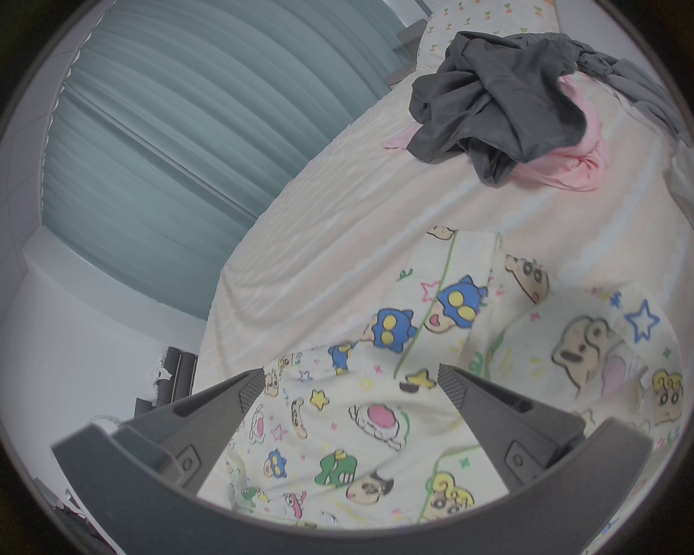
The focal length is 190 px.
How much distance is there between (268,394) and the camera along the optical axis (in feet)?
0.819

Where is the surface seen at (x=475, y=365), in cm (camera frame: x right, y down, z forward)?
(9.3, 6.3, 11.2)

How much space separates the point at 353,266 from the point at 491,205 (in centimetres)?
19.0

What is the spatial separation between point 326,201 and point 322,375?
0.399 m

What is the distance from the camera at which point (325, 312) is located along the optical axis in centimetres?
25.9

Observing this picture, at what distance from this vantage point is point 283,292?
37.5 cm

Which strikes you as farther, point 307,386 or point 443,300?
point 307,386

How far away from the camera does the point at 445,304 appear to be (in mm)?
143

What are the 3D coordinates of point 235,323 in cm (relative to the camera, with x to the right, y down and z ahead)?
(-33.0, 13.4, 49.6)

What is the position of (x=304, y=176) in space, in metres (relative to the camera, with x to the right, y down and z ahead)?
(-0.188, -0.450, 0.758)

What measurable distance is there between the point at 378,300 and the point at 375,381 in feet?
0.264

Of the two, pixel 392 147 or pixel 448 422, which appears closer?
pixel 448 422

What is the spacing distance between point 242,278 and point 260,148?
90.3 centimetres

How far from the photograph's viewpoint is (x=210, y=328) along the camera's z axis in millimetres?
724

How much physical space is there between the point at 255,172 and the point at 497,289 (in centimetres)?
141.3

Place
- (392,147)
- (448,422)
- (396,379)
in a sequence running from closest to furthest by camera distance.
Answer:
(448,422) < (396,379) < (392,147)

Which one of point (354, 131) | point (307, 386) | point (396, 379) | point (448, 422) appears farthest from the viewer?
point (354, 131)

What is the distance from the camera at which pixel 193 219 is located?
1.166 metres

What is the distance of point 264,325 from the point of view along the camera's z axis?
36.8 centimetres

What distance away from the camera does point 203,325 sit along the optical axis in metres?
1.917

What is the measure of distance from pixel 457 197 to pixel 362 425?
26.5 centimetres

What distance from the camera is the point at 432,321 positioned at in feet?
0.470

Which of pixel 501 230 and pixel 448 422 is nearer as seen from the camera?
pixel 448 422
